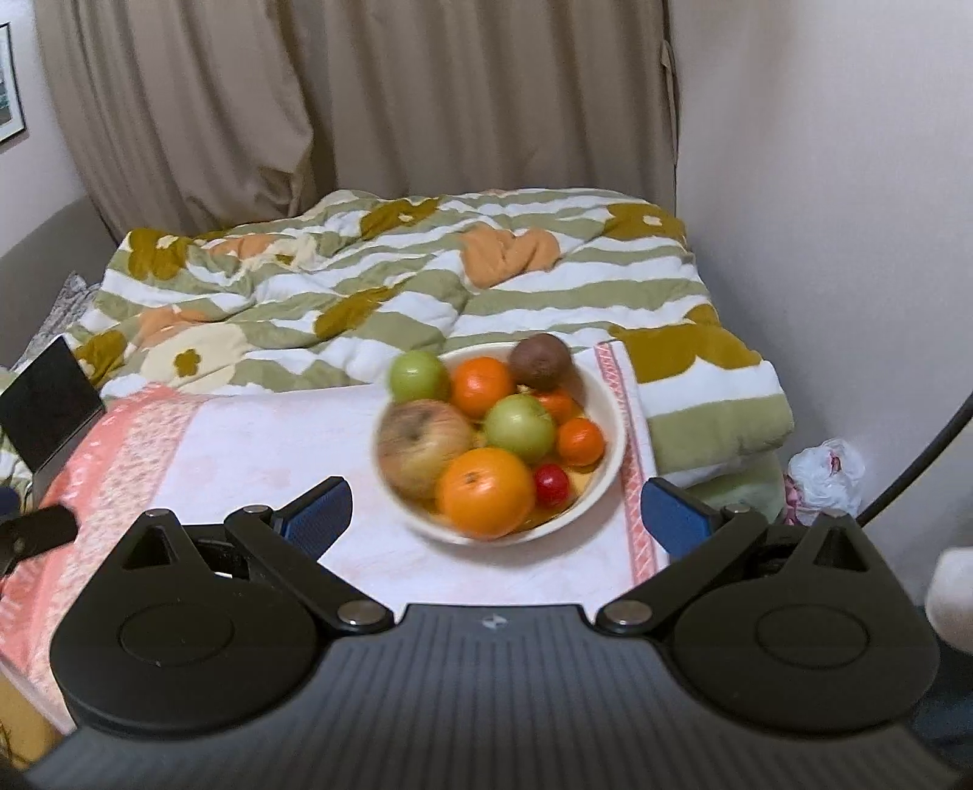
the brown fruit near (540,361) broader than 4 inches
no
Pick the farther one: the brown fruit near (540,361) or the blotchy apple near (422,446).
the brown fruit
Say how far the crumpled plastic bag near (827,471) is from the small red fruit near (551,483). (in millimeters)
approximately 565 millimeters
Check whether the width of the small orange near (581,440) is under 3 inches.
yes
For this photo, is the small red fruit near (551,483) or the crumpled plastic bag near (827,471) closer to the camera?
the small red fruit
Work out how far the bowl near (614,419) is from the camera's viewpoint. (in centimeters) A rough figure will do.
approximately 34 centimeters
